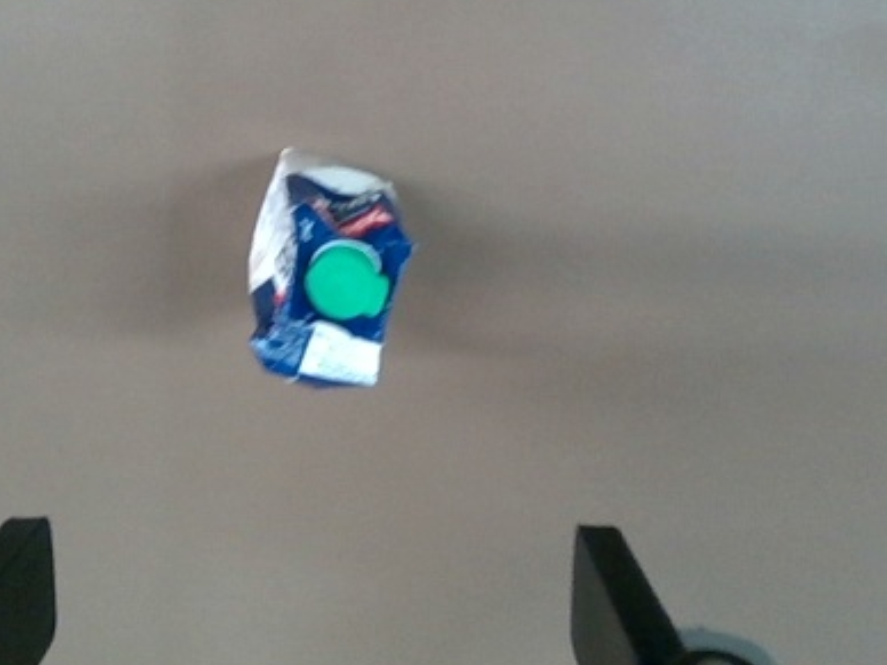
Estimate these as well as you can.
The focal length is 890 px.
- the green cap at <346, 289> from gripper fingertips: 235 millimeters.
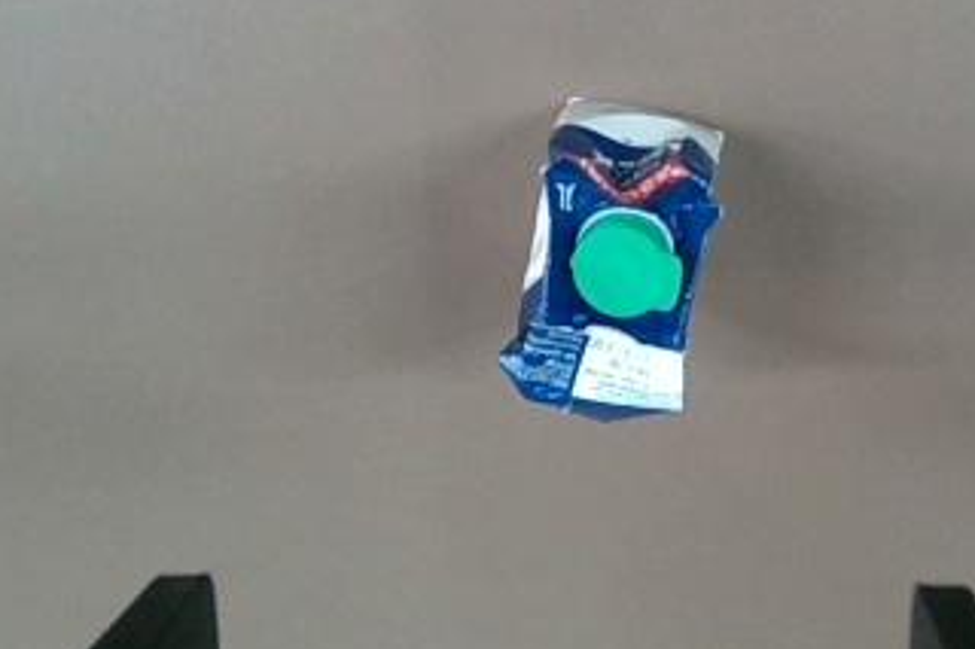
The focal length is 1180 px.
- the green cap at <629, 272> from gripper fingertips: 210 millimeters.
